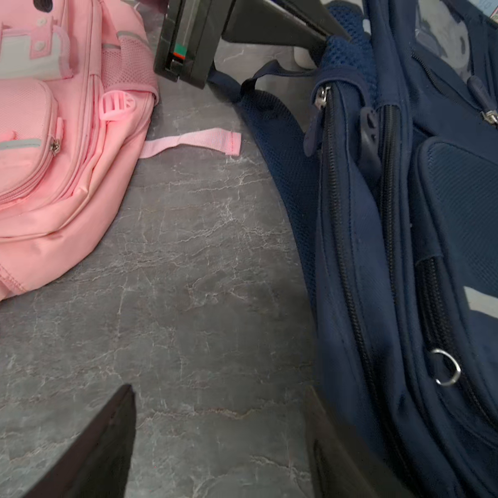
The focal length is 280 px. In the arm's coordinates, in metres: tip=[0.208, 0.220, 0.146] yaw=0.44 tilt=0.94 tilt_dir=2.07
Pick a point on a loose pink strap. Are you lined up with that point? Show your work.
Loose pink strap: at (191, 142)
Where the gripper would land if lowered straight down: (227, 400)
Gap right in the picture ~ -0.039 m
Gap up in the picture ~ 0.248 m
Picture right, in the arm's axes = (cos(yaw), sin(yaw)) = (cos(0.44), sin(0.44)) = (0.905, 0.426)
Picture up, in the arm's axes = (-sin(yaw), cos(yaw)) = (-0.426, 0.905)
Move = gap right * picture right + gap up * picture up = -0.039 * (0.905, 0.426) + 0.248 * (-0.426, 0.905) = (-0.141, 0.208) m
Target = tip + move = (0.208, 0.220) + (-0.141, 0.208) = (0.067, 0.428) m
Distance to move = sqrt((-0.141)**2 + 0.208**2) = 0.251 m
Lined up (within 0.02 m)? 0.251 >= 0.02, so no
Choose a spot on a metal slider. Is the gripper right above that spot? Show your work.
Metal slider: at (323, 97)
Where the gripper would land if lowered straight down: (227, 400)
Gap right in the picture ~ 0.063 m
Gap up in the picture ~ 0.150 m
Picture right, in the arm's axes = (cos(yaw), sin(yaw)) = (cos(0.44), sin(0.44)) = (0.905, 0.426)
Picture up, in the arm's axes = (-sin(yaw), cos(yaw)) = (-0.426, 0.905)
Move = gap right * picture right + gap up * picture up = 0.063 * (0.905, 0.426) + 0.150 * (-0.426, 0.905) = (-0.007, 0.163) m
Target = tip + move = (0.208, 0.220) + (-0.007, 0.163) = (0.201, 0.383) m
Distance to move = sqrt((-0.007)**2 + 0.163**2) = 0.163 m
Lined up (within 0.02 m)? 0.163 >= 0.02, so no
